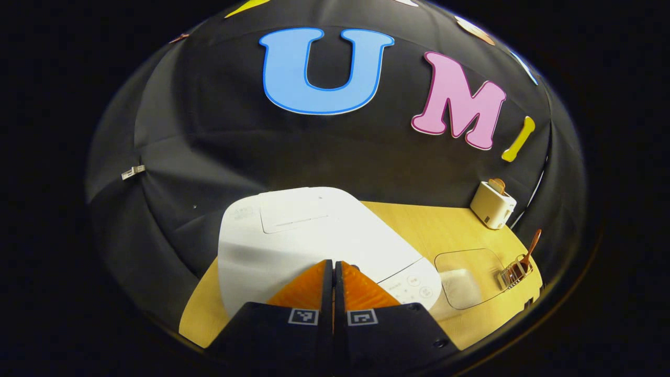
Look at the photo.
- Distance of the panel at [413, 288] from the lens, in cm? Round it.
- 12 cm.
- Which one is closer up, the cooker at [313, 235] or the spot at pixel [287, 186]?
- The cooker at [313, 235].
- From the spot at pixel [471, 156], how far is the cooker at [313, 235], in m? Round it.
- 0.59 m.
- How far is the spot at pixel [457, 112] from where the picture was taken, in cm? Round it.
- 32 cm.
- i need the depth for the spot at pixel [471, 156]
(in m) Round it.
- 0.42 m.
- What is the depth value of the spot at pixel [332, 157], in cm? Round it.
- 46 cm.
